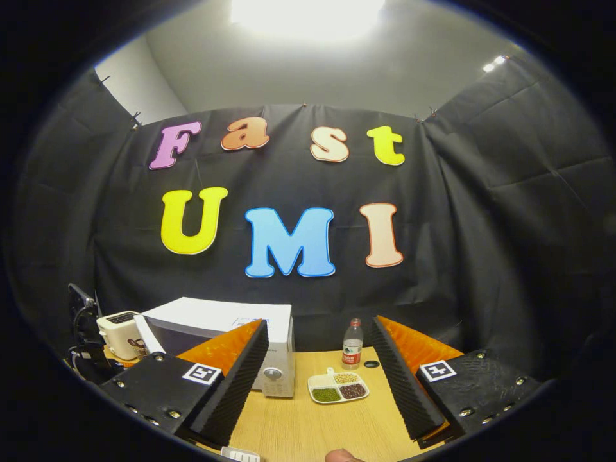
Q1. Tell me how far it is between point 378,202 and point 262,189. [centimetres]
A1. approximately 47 cm

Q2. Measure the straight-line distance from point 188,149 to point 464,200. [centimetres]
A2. approximately 127 cm

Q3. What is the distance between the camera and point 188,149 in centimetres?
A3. approximately 80 cm

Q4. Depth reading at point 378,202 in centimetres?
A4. approximately 80 cm

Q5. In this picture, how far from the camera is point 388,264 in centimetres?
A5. approximately 74 cm

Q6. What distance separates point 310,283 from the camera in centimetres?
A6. approximately 71 cm

